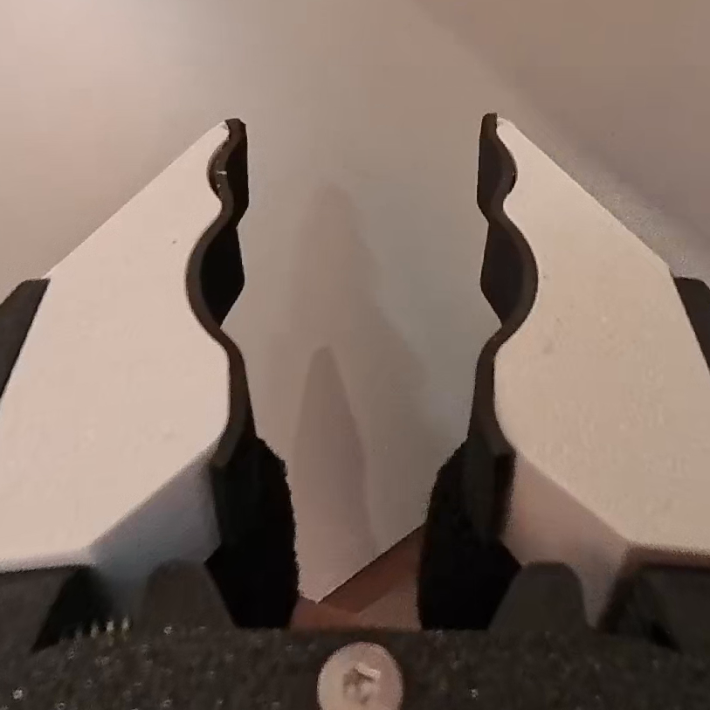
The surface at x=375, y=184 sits 19.9 cm from the camera.
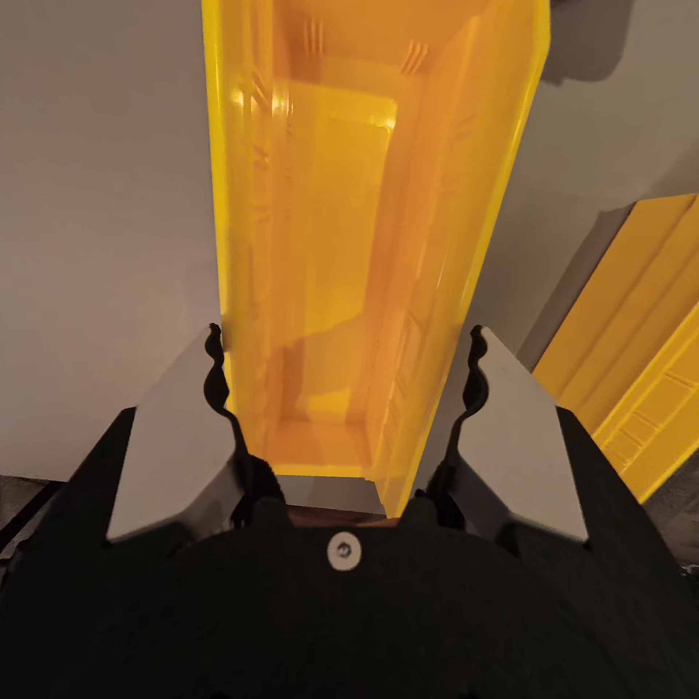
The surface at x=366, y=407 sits 26.4 cm from the camera.
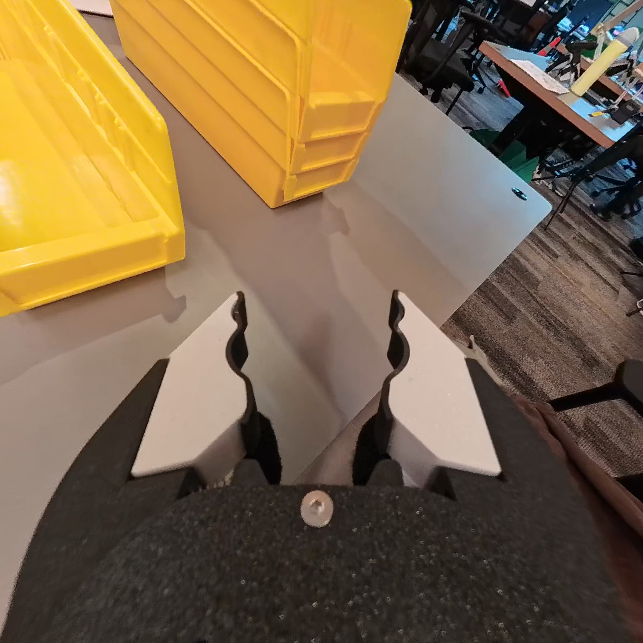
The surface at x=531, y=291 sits 165.4 cm from the camera.
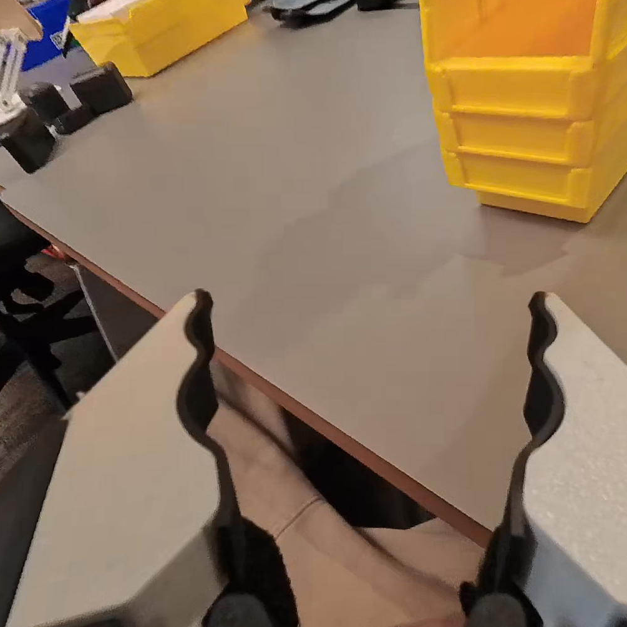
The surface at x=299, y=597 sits 28.2 cm from the camera.
